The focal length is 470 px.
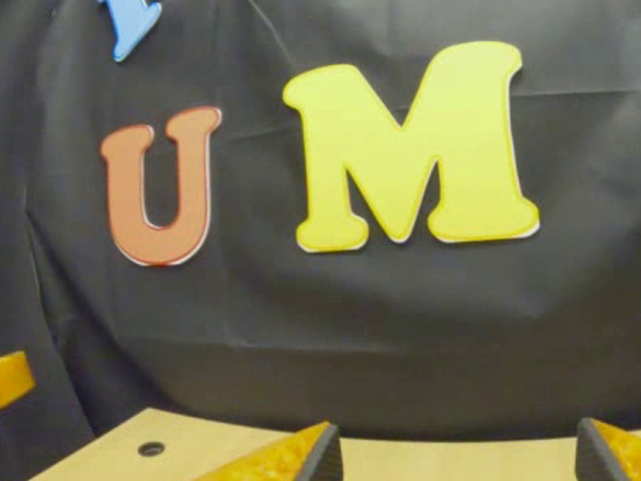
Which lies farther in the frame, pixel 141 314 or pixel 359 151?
pixel 141 314

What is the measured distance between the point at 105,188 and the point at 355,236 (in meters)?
0.515

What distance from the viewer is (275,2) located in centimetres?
64.9

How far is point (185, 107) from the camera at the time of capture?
723 millimetres

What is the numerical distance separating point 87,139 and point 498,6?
78.0 centimetres

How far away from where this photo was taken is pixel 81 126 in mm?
809

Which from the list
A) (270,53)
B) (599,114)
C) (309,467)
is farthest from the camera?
(270,53)

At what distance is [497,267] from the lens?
1.908 ft

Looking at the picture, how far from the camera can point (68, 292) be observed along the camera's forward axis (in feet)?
2.973

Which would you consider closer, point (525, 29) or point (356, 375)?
point (525, 29)

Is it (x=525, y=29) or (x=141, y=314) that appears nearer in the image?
(x=525, y=29)

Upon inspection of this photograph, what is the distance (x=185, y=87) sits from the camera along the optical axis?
71.1 centimetres

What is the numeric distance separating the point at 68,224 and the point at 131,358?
0.330 meters

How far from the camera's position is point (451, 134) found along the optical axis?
574 mm

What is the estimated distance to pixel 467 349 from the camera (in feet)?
2.024

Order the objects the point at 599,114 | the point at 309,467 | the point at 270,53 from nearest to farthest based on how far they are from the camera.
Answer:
the point at 309,467 → the point at 599,114 → the point at 270,53

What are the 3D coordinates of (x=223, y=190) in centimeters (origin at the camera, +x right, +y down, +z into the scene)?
(-15.9, -8.8, 71.6)

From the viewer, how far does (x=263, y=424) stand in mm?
776

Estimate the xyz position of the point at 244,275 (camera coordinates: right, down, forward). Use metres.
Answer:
(-0.125, 0.063, 0.726)

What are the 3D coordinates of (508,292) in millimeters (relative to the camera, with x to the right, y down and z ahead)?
(255, 83, 580)

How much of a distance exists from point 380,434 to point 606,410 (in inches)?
14.74

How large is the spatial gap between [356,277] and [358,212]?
0.108 meters

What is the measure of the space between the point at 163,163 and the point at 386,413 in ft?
1.967
